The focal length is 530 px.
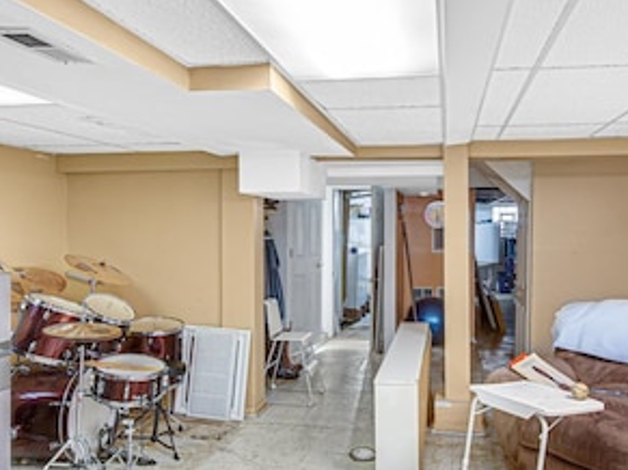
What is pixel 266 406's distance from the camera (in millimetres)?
4895

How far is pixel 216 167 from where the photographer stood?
15.7 feet

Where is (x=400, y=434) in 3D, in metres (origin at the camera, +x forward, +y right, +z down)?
(3.19, 0.54, 1.21)

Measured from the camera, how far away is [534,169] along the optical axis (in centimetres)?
470

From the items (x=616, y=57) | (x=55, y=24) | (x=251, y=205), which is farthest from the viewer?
(x=251, y=205)

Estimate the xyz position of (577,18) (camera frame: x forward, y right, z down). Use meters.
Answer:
(1.65, 0.86, -0.70)

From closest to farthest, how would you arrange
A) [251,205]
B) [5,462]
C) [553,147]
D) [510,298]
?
1. [5,462]
2. [553,147]
3. [251,205]
4. [510,298]

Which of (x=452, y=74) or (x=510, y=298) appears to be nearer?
(x=452, y=74)

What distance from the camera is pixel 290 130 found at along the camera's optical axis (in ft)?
10.3

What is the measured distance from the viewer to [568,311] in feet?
12.8

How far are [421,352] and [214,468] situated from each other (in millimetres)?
1636

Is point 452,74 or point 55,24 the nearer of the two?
point 55,24

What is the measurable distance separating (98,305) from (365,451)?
6.93ft

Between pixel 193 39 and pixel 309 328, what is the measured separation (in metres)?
5.48

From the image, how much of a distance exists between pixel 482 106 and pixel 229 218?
261 centimetres

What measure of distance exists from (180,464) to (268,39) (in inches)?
117

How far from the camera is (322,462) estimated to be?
144 inches

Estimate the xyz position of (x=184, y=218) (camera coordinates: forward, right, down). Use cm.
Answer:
(500, -114, -15)

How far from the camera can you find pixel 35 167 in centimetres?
479

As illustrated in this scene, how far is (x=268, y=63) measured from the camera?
2.20m

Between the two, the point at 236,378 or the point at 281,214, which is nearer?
the point at 236,378

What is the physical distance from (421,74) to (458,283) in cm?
227

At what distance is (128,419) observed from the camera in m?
3.70
